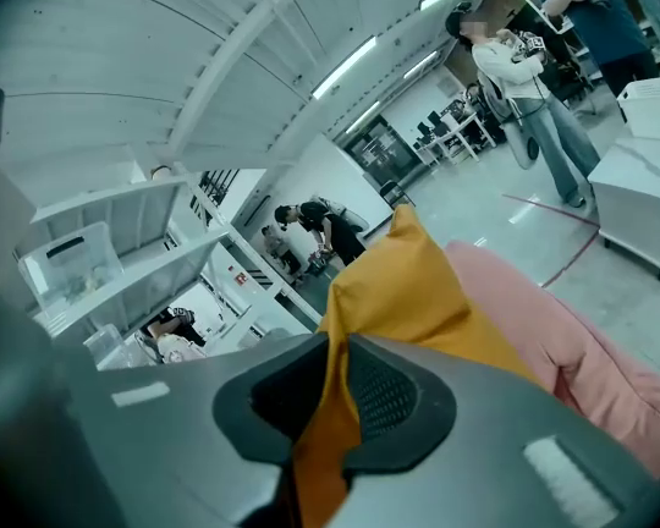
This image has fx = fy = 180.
Point (x=284, y=82) farther than point (x=229, y=98) by in metres? Answer in a sentence. -> Compared with point (x=229, y=98), point (x=284, y=82) is farther from the lens by 0.3 meters.
Find the distance between point (x=182, y=150) and point (x=410, y=106). Report lengths in metres. Answer in a sentence. -> In the real scene, point (x=182, y=150) and point (x=410, y=106) are separated by 5.2 meters, point to point.
So how far away from us is point (x=410, y=106) in this picture in metres? Answer in a sentence. -> Point (x=410, y=106) is at a depth of 3.6 meters.
Identify whichever of point (x=182, y=150) and point (x=364, y=114) lies farther from the camera. Answer in a sentence. -> Between point (x=182, y=150) and point (x=364, y=114), the more distant from the lens is point (x=364, y=114).
Can you tell if point (x=317, y=314) is closer to the camera than point (x=307, y=286)? (yes/no) -> yes
